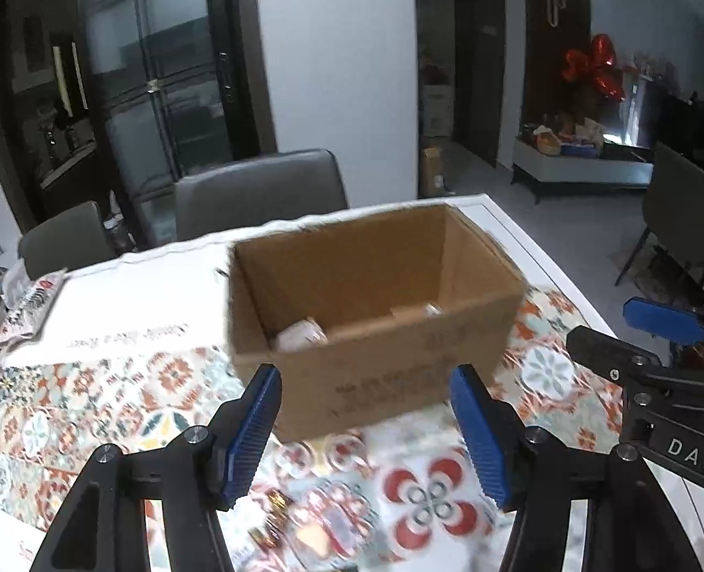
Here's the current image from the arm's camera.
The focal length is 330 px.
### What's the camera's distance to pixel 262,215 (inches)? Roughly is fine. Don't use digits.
twenty-six inches

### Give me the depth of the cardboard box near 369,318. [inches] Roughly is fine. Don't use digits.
seventeen inches

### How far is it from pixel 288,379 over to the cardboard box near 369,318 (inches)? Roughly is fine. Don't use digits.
eight inches

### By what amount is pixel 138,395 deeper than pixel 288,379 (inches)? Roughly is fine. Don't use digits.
five inches

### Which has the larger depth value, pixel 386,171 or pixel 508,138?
pixel 508,138

